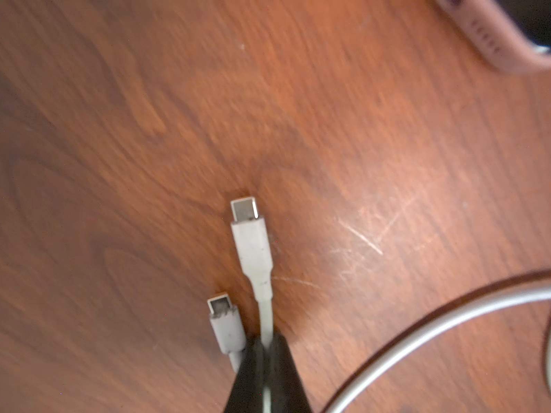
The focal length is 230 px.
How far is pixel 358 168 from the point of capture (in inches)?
2.96

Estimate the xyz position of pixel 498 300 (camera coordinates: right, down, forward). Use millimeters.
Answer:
(81, 32, 86)

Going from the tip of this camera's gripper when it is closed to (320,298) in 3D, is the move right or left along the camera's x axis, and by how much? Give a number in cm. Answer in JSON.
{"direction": "right", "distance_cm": 2.0}

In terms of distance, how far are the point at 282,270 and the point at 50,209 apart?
84 millimetres

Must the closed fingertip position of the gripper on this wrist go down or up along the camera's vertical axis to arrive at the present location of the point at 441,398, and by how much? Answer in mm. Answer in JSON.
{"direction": "down", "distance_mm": 27}

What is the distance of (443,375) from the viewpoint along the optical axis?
0.10 m

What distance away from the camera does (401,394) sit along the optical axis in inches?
4.02

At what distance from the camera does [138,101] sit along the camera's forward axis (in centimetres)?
6.9

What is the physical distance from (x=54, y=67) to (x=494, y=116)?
130 millimetres

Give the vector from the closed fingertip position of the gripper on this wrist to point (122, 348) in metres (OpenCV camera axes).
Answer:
(-0.062, 0.004, 0.001)

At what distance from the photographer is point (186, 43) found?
65mm

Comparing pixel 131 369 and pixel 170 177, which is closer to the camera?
pixel 170 177

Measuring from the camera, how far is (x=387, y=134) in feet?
0.24

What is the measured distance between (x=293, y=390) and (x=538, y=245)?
9.5cm

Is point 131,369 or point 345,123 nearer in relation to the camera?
point 345,123

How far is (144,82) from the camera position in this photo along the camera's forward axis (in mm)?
67

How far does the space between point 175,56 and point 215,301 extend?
0.254 ft

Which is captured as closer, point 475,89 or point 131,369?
point 475,89

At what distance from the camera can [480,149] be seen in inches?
2.90

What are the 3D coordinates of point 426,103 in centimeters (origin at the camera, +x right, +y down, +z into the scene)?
(4.4, -2.8, 7.0)

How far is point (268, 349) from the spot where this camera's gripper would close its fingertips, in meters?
0.01

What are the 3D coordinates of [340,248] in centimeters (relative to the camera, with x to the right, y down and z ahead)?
(2.3, 1.4, 8.3)

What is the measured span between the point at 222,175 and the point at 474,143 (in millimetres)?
78

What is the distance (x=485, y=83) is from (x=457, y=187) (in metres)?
0.03

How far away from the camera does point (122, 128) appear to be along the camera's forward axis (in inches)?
2.80
